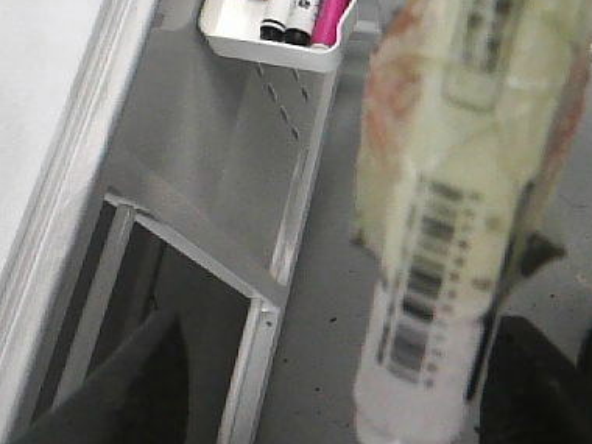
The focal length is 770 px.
the marker at column 477, row 150 further than 6 inches from cam
Answer: Nope
Find which of the surface at column 257, row 195 and the surface at column 22, row 215 lies farther from the camera. Tell me briefly.
Answer: The surface at column 257, row 195 is the farther one.
What is the distance between the camera and the surface at column 472, row 5? Answer in inches. Tell me briefly.
Answer: I'd say 3.2 inches.
Where along the depth axis is the surface at column 525, row 128, counting from the camera? Answer in inches. Tell me briefly.
Answer: The surface at column 525, row 128 sits about 3.3 inches away.
Depth check: is the surface at column 365, row 360 in front of the surface at column 265, row 222 from the camera's point of view?
Answer: Yep
The surface at column 256, row 271 is less than 30 inches from camera, true?
Answer: Yep
